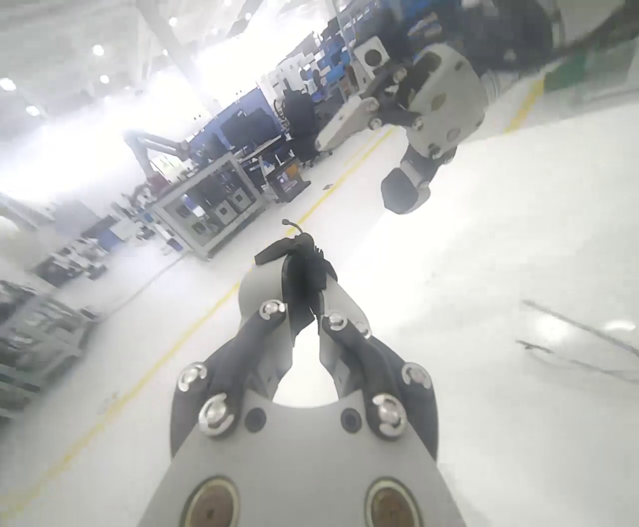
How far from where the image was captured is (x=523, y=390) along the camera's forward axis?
21.9 cm

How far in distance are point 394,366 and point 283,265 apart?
67 mm

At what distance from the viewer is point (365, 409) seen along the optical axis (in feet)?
0.21

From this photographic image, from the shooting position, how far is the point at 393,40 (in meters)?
0.21

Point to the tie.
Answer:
[304,260]

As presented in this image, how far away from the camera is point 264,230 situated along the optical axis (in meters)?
2.79

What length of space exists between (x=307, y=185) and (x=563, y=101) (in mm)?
2382

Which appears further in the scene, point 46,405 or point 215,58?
point 215,58

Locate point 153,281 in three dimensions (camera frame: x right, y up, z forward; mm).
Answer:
(-2492, -314, 3608)

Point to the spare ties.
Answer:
[574,324]

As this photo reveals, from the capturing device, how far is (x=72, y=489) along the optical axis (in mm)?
1319

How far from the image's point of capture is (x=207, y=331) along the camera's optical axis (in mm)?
1818

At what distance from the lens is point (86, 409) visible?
6.131ft

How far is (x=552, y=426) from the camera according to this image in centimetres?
19.4

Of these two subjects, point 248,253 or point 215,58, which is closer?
point 248,253

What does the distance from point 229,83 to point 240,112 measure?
11.853 ft

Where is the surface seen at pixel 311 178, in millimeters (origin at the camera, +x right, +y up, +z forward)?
(64, 1231, 3302)

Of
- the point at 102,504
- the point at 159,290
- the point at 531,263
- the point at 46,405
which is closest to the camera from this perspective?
the point at 531,263

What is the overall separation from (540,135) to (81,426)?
3.00 meters
